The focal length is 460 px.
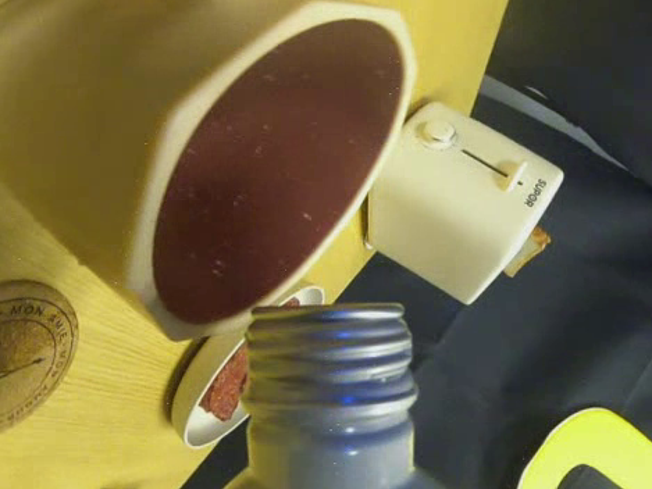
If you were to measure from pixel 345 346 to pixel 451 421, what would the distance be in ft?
2.16

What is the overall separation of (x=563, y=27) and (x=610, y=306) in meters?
0.63

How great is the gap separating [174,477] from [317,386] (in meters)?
0.48

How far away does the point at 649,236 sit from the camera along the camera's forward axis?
79.2 cm

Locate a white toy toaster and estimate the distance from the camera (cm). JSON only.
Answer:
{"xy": [462, 197], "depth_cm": 39.5}

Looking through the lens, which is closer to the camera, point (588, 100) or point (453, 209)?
point (453, 209)

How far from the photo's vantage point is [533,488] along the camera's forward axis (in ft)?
1.88

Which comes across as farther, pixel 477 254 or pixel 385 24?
pixel 477 254

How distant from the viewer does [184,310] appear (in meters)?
0.09

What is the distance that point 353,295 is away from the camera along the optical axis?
0.73 metres

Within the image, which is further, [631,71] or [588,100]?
[588,100]

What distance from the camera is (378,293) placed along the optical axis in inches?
28.62

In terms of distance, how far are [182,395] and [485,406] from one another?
51.2 centimetres

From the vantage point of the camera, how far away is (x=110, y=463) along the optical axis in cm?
29.6

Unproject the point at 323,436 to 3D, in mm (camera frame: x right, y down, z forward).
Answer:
(-1, 37, 70)

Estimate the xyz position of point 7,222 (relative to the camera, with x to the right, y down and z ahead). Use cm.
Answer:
(-12.2, -1.7, 14.6)

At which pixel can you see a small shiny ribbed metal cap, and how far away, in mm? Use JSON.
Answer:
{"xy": [332, 360], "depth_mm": 74}

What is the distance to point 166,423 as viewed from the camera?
35.5 centimetres

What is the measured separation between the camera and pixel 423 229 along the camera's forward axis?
44.7cm
